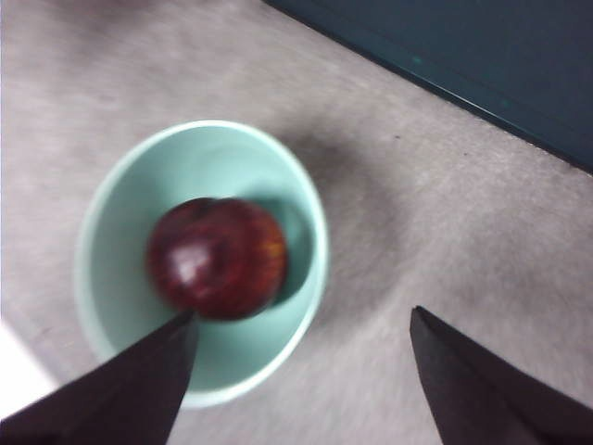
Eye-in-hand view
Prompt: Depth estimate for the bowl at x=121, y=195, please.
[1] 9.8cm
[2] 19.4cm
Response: [2]

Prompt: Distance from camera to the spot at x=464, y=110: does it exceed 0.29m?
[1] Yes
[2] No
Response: [2]

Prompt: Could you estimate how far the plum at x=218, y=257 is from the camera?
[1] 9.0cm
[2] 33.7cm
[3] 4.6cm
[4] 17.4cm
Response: [4]

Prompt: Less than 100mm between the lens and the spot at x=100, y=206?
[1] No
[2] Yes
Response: [1]

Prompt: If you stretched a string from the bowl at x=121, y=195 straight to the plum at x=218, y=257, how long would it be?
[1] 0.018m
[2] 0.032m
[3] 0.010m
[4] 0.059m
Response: [4]

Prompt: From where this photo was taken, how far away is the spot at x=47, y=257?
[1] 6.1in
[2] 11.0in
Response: [2]

